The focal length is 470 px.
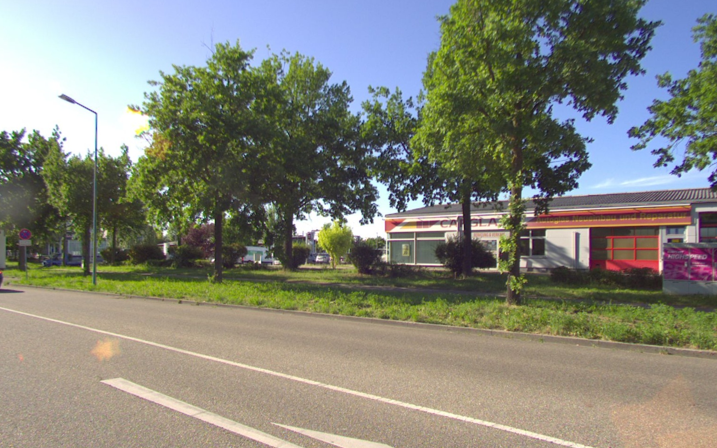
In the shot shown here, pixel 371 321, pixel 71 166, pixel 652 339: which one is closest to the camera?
pixel 652 339

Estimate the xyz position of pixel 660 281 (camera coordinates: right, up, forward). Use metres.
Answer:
(11.06, -2.07, 17.73)

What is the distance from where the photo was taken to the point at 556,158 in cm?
2023

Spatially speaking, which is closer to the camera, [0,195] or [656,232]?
[656,232]

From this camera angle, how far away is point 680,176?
1604 cm

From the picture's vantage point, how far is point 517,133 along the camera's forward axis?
11026 mm

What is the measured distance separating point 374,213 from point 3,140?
2765 cm

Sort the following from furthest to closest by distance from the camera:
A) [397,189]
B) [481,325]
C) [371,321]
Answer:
[397,189] > [371,321] > [481,325]

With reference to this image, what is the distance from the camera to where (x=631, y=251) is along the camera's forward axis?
27986mm

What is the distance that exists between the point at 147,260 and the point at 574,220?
35143 mm

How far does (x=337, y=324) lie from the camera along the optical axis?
11420 millimetres

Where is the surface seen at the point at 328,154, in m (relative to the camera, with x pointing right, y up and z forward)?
(-1.87, 4.02, 28.15)

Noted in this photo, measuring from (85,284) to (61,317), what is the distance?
1295cm

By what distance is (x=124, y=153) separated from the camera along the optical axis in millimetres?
27451

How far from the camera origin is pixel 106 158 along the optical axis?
87.1 ft

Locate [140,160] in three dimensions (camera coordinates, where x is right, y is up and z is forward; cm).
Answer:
(-977, 280, 2062)

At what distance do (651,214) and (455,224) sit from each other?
38.4 feet

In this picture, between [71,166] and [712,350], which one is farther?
[71,166]

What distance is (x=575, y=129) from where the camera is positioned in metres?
12.1

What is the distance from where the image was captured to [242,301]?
15049mm

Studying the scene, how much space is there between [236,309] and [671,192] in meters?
30.6

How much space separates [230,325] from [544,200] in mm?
13609

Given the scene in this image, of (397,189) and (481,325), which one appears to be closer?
(481,325)
